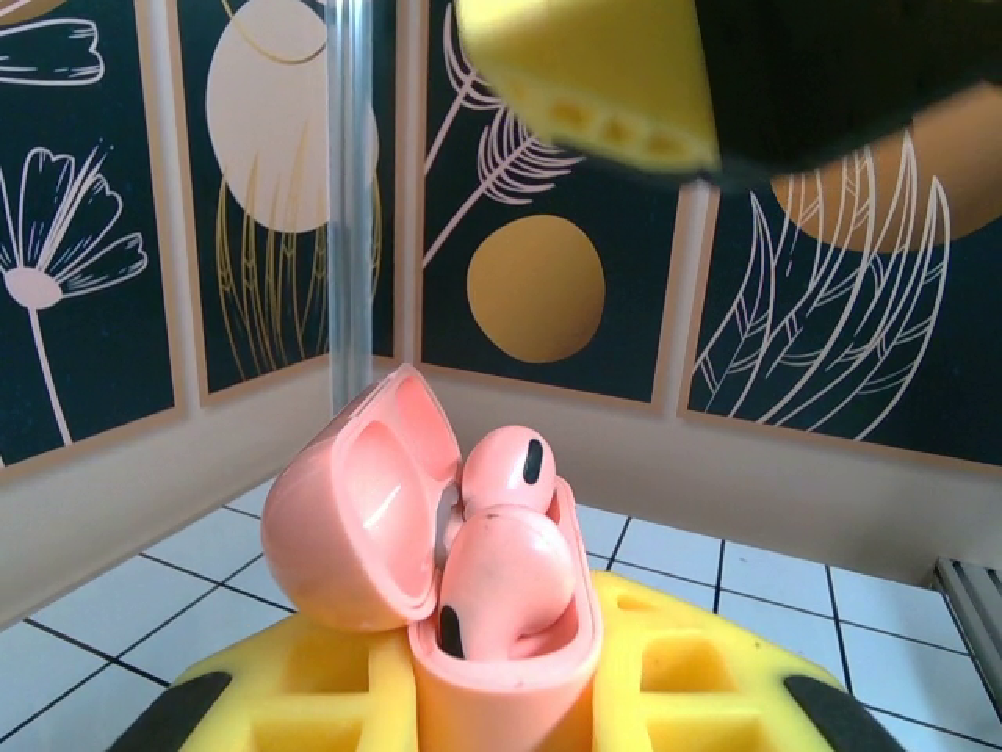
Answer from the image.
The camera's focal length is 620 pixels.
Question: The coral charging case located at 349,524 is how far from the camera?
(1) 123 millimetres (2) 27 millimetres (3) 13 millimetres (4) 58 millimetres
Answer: (4)

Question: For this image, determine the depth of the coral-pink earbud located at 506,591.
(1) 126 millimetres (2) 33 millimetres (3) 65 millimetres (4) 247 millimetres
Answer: (3)

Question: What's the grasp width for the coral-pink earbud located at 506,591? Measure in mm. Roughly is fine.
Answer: 14 millimetres

